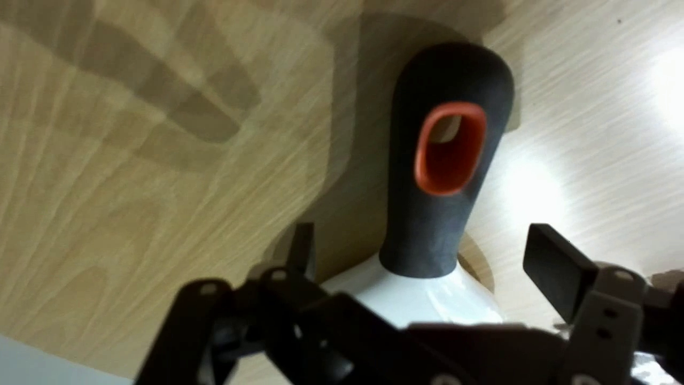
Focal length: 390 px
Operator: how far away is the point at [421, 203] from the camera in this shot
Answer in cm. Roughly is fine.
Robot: 14 cm from the camera.
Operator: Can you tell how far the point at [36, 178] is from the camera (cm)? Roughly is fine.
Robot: Maybe 20 cm.
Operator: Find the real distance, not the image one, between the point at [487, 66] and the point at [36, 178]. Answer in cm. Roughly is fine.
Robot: I get 22 cm.
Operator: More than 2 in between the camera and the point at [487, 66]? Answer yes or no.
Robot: Yes.
